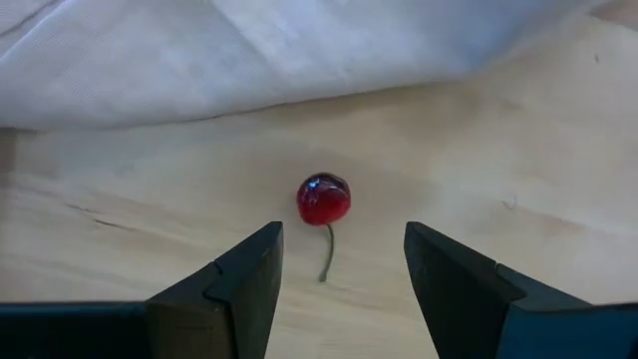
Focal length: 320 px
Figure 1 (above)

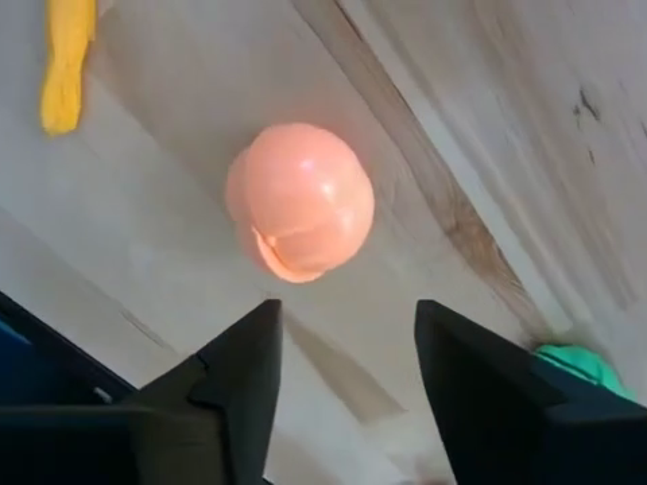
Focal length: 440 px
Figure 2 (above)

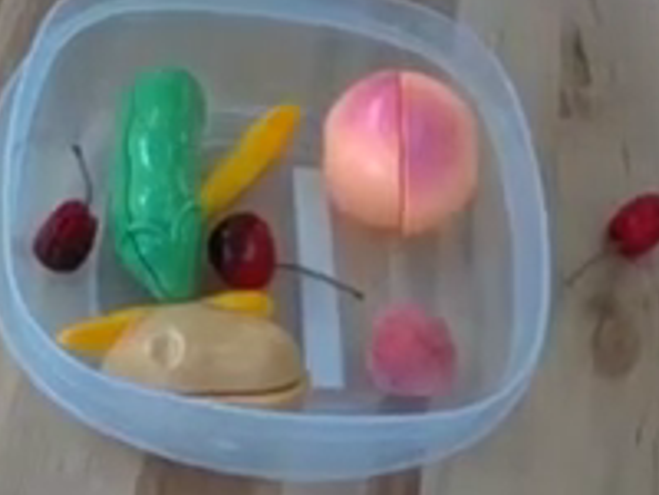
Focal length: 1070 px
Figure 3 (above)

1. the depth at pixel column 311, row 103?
Pixel column 311, row 103 sits about 15.5 inches away.
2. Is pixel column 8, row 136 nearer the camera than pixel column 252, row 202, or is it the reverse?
Pixel column 8, row 136 is in front.
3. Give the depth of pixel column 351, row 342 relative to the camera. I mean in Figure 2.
Estimated at 9.2 inches.
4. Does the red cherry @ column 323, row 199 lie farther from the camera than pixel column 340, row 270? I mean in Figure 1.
no
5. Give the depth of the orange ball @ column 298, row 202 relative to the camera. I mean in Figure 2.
Depth: 5.5 inches.
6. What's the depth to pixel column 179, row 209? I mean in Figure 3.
It's about 13.1 inches away.
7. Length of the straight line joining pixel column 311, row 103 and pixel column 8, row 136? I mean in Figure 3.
Around 4.6 inches, point to point.
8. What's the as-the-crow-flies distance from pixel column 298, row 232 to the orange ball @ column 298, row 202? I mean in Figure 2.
Close to 0.4 inches.
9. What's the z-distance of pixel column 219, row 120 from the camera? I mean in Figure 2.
It's 6.6 inches away.
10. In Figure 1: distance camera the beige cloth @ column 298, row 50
Its depth is about 4.9 inches.
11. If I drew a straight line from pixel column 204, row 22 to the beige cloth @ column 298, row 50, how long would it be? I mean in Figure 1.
roughly 1.4 inches
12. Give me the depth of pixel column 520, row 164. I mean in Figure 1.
Close to 6.0 inches.
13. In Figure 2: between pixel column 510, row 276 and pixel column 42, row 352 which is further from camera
It would be pixel column 42, row 352.
